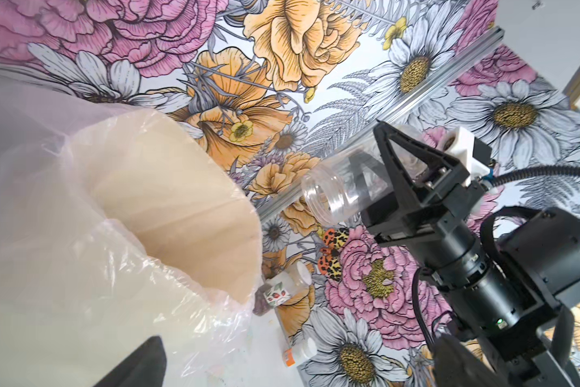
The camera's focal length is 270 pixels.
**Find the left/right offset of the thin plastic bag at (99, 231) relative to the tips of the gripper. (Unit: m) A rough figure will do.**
Maybe 0.14 m left.

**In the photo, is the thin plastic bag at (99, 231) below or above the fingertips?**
The thin plastic bag at (99, 231) appears above the fingertips in the photo.

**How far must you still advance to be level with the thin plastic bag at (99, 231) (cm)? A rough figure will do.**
Approximately 9 cm.

